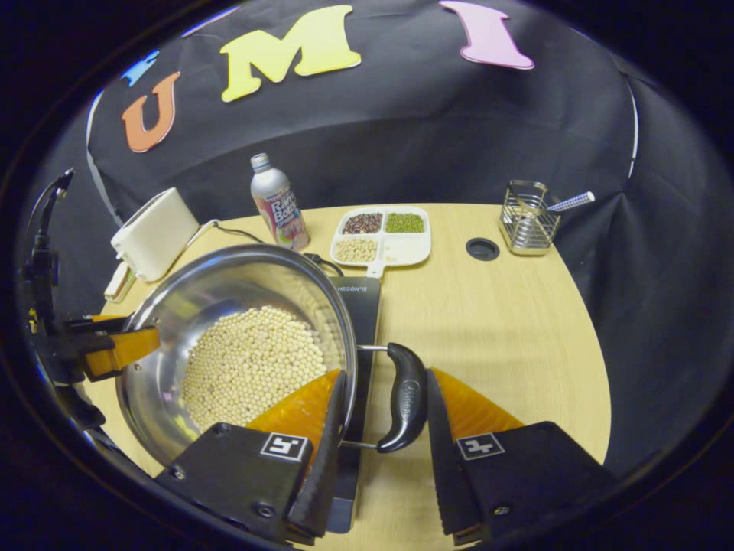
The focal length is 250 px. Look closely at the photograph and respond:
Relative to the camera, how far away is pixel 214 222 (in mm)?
596

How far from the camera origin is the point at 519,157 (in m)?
0.425

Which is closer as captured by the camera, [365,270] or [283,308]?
[283,308]

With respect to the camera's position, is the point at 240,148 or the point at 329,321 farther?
the point at 240,148

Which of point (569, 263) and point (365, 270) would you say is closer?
point (365, 270)

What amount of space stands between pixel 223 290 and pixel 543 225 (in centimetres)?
41.0

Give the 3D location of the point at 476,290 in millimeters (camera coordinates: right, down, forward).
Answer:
(142, 21, 299)

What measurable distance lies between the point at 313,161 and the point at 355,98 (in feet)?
0.688

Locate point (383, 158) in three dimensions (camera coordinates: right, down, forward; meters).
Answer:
(0.034, -0.306, 0.515)

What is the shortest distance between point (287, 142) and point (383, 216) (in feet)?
1.123

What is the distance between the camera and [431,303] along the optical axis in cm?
29.8

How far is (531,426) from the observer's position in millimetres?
60

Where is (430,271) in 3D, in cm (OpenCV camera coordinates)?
(8.7, -0.7, 33.6)

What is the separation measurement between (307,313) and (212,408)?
0.499 feet

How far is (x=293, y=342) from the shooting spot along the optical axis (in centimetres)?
21.4

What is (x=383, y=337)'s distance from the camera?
0.276 m

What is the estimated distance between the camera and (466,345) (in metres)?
0.250

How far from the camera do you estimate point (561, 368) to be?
7.84 inches

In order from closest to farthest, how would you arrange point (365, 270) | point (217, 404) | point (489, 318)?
point (217, 404) → point (489, 318) → point (365, 270)

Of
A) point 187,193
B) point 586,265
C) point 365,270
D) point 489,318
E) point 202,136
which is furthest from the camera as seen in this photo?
point 187,193

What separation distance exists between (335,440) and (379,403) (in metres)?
0.153

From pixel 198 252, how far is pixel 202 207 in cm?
30.2

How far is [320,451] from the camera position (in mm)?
65
